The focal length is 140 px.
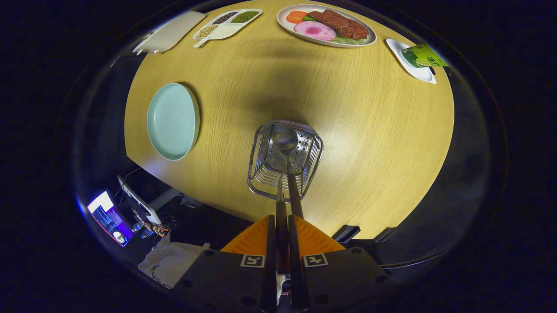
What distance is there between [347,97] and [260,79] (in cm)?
15.7

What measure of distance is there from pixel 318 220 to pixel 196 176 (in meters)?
0.33

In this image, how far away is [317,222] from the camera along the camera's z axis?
317 millimetres

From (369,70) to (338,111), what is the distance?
12.7 centimetres

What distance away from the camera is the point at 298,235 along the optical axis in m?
0.10

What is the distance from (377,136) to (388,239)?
389mm

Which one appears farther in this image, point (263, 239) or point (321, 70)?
point (321, 70)

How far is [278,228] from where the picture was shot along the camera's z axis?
11.4 cm

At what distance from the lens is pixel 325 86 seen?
204 millimetres

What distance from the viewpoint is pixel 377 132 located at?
0.713ft

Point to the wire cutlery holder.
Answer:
(285, 158)

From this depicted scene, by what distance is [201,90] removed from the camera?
0.754 ft

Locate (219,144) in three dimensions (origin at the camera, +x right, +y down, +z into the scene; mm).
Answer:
(-130, -41, 274)

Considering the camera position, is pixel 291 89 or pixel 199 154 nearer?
pixel 291 89

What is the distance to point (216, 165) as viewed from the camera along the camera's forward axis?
29.6 centimetres

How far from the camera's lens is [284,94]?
21.9 centimetres

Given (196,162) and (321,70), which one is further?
(196,162)

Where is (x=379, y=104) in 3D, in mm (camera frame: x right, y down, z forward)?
(180, -123, 197)
